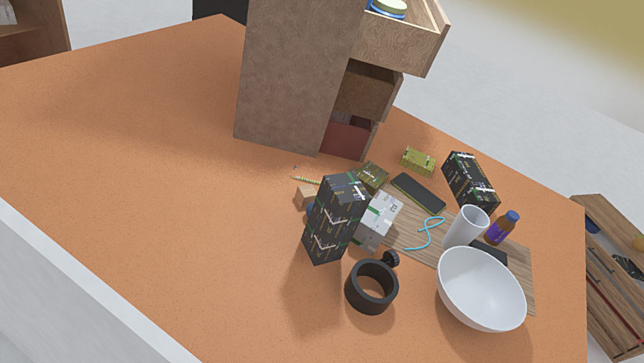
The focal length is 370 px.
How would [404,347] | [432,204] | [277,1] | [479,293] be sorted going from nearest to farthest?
[404,347]
[277,1]
[479,293]
[432,204]

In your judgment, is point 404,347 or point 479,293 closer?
point 404,347

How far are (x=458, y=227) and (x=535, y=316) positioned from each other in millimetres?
250

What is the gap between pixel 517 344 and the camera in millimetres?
742

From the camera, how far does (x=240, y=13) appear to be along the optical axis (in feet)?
5.65

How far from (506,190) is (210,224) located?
2.856 ft

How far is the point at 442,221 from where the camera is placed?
938 millimetres

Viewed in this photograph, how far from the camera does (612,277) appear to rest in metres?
1.77

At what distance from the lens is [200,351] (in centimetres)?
58.3

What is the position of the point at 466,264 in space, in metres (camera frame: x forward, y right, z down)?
(0.820, 0.320, 0.184)

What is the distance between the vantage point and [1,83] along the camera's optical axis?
2.933 ft

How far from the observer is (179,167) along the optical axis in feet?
2.78

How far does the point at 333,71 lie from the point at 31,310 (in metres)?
0.78

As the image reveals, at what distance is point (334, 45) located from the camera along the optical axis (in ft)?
2.59

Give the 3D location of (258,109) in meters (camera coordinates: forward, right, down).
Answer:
(0.908, -0.156, -0.175)

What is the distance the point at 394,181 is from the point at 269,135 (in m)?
0.35

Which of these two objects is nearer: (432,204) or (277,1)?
(277,1)

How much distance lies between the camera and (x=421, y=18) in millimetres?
910

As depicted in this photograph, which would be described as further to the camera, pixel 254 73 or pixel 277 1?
pixel 254 73

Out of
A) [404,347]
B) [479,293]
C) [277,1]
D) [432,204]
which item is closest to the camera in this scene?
[404,347]

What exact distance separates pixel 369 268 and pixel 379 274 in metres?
0.03

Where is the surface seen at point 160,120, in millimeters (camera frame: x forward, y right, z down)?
(946, -411, -155)

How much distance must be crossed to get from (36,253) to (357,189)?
47.4cm
